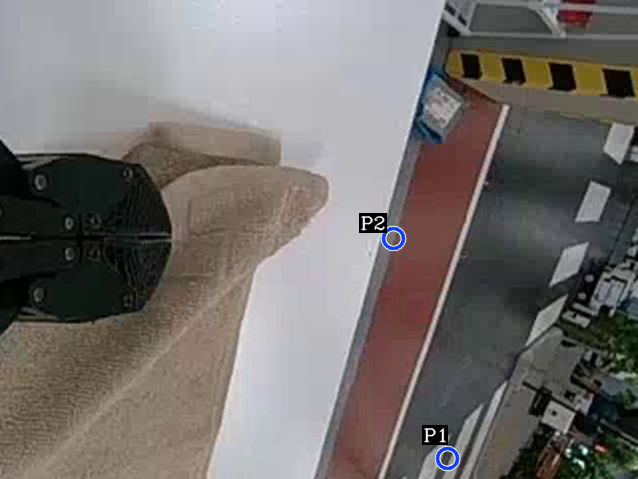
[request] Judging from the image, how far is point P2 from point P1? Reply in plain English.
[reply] Roughly 12.5 feet.
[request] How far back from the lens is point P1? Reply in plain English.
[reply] Approximately 15.9 feet.
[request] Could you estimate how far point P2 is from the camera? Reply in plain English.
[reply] Looks like 7.1 feet.
